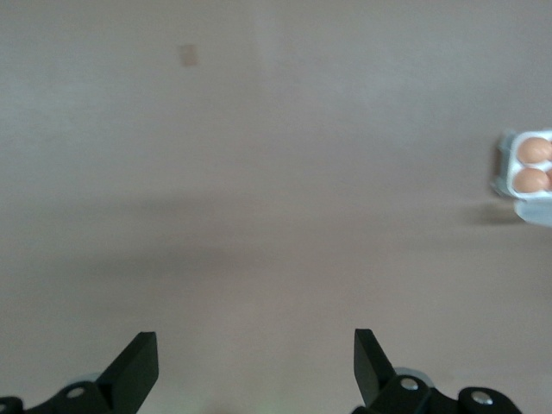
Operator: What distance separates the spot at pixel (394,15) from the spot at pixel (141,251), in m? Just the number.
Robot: 0.535
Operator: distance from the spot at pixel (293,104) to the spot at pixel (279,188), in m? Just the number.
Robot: 0.130
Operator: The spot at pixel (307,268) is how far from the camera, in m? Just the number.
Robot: 0.566
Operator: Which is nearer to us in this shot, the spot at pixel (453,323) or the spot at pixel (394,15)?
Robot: spot at pixel (394,15)
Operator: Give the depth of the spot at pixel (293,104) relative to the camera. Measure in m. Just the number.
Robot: 0.507
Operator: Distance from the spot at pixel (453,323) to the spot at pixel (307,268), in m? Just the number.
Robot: 0.286
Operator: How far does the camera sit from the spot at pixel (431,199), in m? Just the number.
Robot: 0.544
